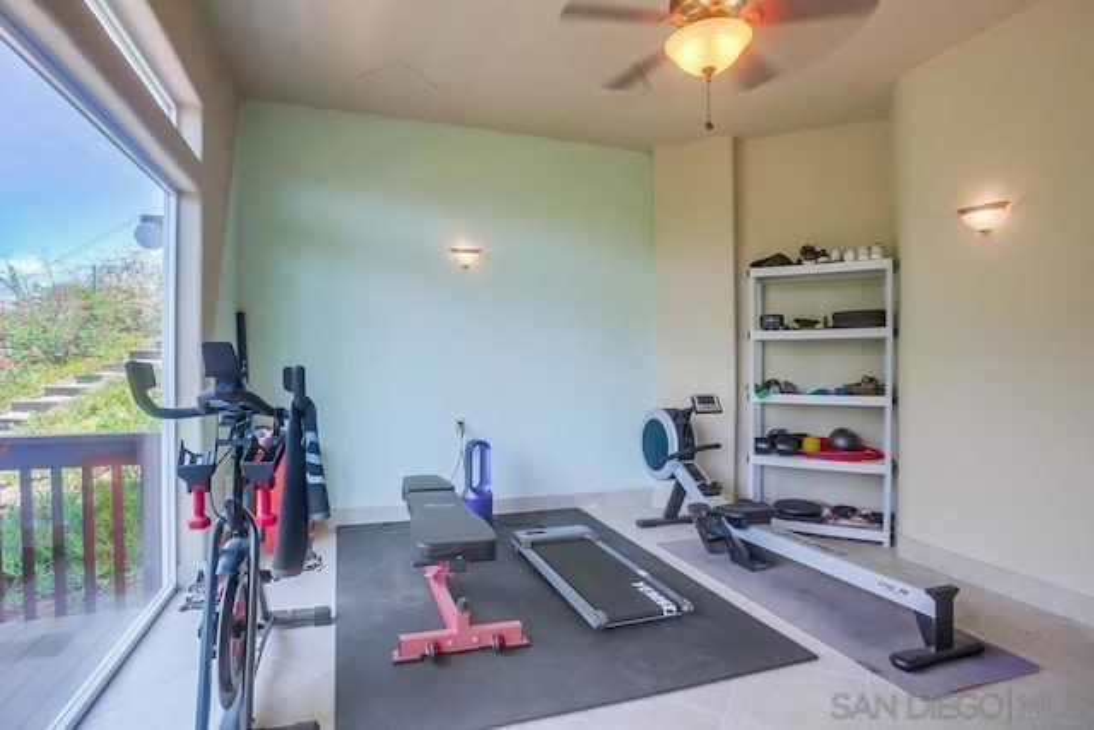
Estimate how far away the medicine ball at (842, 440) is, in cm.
474.2
